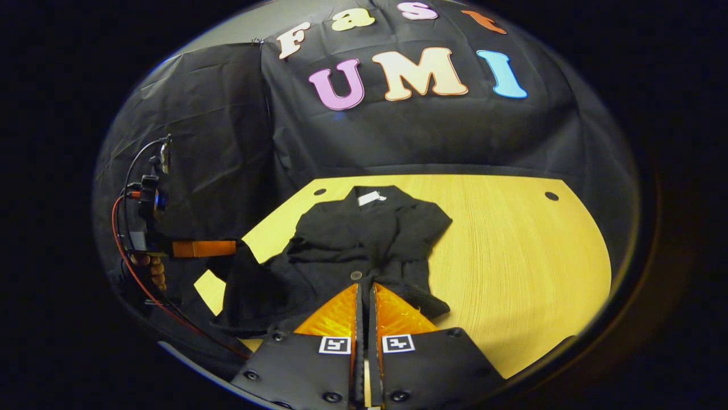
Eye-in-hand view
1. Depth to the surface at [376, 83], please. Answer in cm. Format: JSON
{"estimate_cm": 61.3}
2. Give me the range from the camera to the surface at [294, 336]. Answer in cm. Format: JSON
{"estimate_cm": 6.8}
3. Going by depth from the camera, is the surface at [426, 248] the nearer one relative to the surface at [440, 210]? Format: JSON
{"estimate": true}
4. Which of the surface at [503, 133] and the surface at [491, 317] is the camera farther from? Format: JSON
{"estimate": "surface at [503, 133]"}
